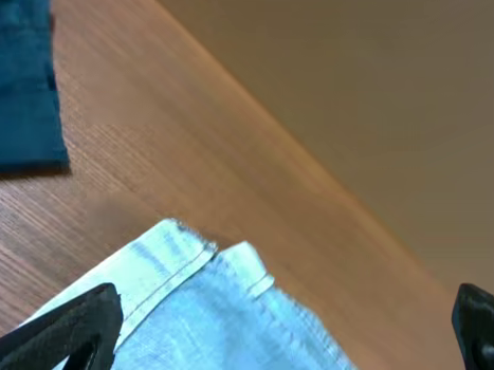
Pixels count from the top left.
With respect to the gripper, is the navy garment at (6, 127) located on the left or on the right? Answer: left
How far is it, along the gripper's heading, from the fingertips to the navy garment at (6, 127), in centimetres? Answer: 10.9
